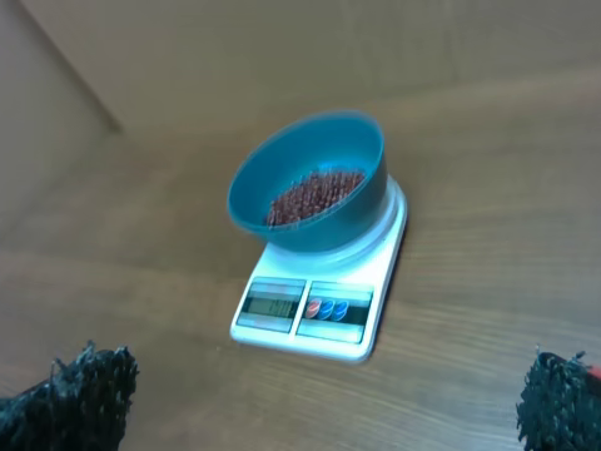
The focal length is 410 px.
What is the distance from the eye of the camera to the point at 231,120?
0.820m

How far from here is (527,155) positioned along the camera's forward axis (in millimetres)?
423

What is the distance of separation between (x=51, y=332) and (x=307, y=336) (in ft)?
1.320

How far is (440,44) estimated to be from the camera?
54.6cm

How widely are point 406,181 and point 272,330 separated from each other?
23.3cm

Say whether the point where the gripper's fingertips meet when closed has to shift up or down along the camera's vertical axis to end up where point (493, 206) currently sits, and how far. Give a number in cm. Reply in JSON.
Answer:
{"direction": "up", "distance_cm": 5.4}

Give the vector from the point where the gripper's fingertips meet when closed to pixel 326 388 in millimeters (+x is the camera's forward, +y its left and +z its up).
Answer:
(252, -15, -105)

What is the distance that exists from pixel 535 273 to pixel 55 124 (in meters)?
0.997

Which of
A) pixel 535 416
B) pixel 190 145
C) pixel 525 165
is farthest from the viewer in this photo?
pixel 190 145

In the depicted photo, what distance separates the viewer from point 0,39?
839 millimetres

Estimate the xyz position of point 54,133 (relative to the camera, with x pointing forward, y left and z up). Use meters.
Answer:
(0.942, 0.544, 0.205)

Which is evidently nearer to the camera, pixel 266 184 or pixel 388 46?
pixel 266 184

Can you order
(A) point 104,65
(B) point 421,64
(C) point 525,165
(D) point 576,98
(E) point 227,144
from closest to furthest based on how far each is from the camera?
(C) point 525,165, (D) point 576,98, (B) point 421,64, (E) point 227,144, (A) point 104,65

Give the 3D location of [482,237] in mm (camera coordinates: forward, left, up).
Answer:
(378, -176, -11)

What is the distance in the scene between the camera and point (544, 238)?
34.8 centimetres

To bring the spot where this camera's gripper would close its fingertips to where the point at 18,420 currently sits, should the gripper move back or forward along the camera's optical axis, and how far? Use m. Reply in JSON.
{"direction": "back", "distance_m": 0.028}

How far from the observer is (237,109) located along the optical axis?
809mm

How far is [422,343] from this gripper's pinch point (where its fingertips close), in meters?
0.266

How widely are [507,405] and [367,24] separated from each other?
51.2 cm

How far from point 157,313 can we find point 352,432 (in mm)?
297

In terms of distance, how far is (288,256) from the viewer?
419mm

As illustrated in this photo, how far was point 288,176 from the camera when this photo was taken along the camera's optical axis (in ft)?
1.571

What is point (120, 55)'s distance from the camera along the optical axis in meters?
0.835

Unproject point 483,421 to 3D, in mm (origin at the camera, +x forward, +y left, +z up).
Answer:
(276, -130, -139)

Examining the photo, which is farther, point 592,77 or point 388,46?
point 388,46

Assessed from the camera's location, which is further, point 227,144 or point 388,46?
point 227,144

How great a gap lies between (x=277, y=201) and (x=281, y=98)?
341mm
